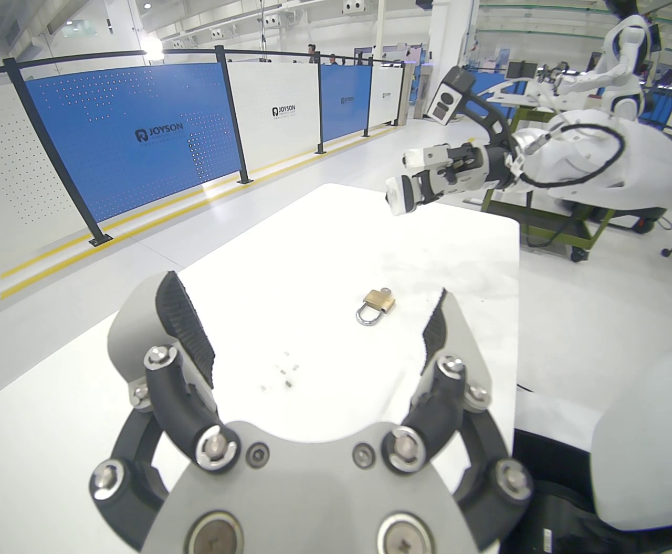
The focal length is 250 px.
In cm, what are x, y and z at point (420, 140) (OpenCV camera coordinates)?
(170.8, -232.4, 409.0)

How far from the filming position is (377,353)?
1.157 feet

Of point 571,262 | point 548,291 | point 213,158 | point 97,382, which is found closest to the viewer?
point 97,382

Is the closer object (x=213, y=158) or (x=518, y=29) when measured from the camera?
(x=213, y=158)

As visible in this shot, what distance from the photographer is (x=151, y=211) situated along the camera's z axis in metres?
2.09

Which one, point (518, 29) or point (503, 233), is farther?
point (518, 29)

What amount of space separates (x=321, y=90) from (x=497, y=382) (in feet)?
12.28

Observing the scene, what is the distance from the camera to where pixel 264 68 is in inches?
93.37

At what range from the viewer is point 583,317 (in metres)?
1.18

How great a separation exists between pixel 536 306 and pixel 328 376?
1460 millimetres

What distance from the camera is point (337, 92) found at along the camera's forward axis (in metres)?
3.31

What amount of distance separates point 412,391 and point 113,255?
6.821 feet

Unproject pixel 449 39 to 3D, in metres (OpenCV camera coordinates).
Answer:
(2.389, -4.345, 4.196)

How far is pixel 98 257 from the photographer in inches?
65.45

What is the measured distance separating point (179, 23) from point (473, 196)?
5.44 meters

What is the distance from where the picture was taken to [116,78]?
1528 mm

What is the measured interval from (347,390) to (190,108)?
2.53m

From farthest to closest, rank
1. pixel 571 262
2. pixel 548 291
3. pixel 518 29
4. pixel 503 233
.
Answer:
pixel 518 29 > pixel 571 262 > pixel 548 291 > pixel 503 233

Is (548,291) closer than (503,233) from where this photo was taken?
No

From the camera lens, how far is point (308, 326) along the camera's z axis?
394 millimetres

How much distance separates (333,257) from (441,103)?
1.040ft

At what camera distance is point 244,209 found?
2.21m

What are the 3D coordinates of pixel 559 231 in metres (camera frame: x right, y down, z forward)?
(1.522, -0.303, 1.490)
